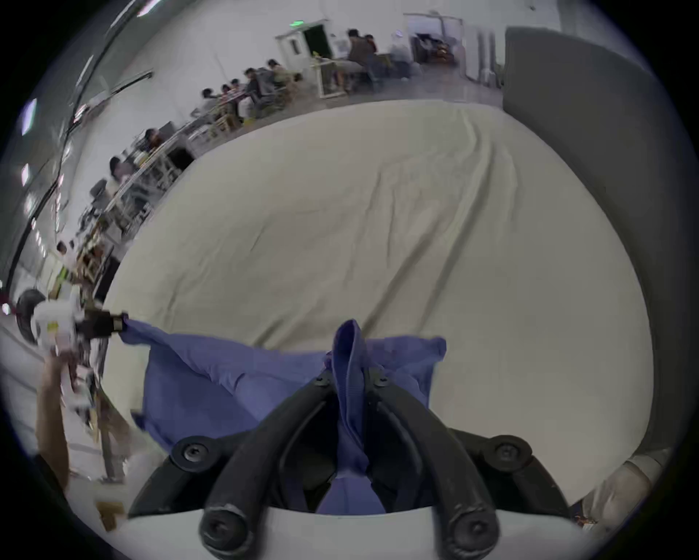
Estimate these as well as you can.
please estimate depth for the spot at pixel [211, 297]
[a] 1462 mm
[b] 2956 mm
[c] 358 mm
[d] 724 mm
[c] 358 mm
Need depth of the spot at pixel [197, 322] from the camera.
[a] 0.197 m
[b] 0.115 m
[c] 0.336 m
[c] 0.336 m
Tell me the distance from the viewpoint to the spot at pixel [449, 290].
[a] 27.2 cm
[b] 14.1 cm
[a] 27.2 cm
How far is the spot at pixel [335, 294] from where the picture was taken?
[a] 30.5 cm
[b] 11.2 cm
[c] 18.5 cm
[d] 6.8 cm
[a] 30.5 cm
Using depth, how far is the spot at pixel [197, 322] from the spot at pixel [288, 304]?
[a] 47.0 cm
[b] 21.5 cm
[b] 21.5 cm
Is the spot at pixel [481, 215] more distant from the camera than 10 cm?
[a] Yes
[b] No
[a] Yes
